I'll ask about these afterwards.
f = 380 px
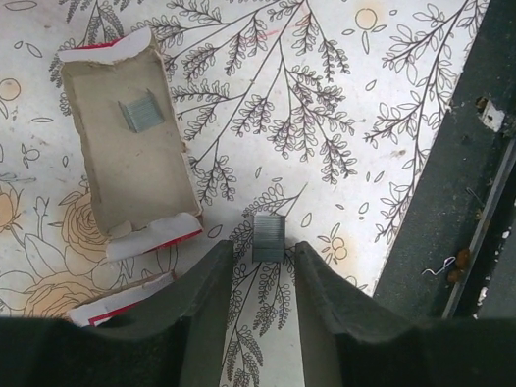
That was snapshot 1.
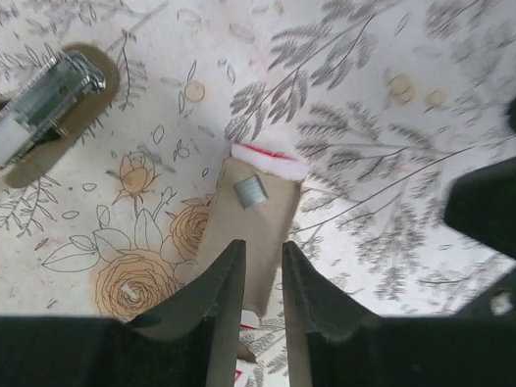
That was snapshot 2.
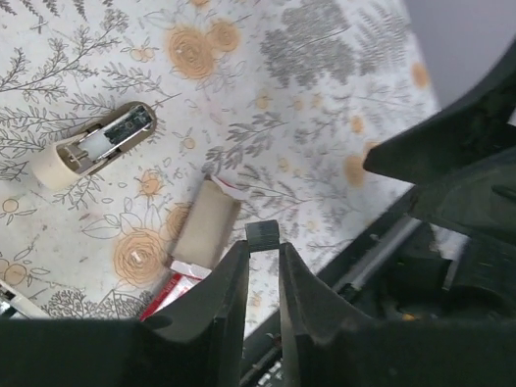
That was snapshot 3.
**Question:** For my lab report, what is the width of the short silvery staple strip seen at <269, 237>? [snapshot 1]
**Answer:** 1.3 centimetres

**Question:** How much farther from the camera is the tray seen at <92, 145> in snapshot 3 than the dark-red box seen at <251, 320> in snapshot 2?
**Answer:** 6.2 centimetres

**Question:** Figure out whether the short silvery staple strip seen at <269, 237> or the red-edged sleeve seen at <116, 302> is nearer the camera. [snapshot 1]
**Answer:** The red-edged sleeve

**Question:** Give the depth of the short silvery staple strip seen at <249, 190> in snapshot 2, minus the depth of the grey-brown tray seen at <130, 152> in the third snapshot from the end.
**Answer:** 2.6 centimetres

